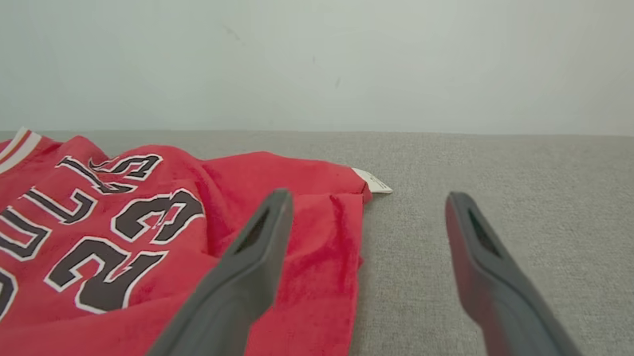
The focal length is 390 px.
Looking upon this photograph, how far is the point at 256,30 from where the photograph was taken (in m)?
0.606

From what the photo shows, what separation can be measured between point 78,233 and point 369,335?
19.7 centimetres

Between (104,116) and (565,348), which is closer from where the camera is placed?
(565,348)

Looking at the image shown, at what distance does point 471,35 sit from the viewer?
53.2 centimetres

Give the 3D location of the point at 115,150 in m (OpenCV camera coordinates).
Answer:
(-0.212, -0.029, 0.447)

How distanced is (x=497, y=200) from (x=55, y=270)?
29.6 centimetres

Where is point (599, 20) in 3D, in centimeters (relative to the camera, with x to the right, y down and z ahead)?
(38.4, -21.8, 48.0)

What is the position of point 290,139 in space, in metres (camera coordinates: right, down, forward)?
(-0.029, -0.043, 0.438)

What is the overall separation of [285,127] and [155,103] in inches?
8.84

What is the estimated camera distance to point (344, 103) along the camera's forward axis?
0.628 meters

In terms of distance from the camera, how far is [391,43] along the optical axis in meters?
0.565

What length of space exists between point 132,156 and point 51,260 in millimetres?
100

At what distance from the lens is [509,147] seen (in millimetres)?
367

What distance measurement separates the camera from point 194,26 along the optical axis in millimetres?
625

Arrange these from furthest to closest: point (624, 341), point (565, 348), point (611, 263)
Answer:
point (611, 263), point (624, 341), point (565, 348)

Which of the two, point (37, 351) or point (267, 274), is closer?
point (267, 274)

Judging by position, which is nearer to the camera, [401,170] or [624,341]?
[624,341]

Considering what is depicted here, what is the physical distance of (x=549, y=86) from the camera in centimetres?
53.7

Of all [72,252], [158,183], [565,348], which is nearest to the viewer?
[565,348]

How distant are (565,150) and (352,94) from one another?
34.2 centimetres

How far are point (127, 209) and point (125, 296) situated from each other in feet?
0.278

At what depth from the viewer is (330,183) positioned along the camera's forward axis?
10.72 inches

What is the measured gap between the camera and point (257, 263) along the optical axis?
0.281ft
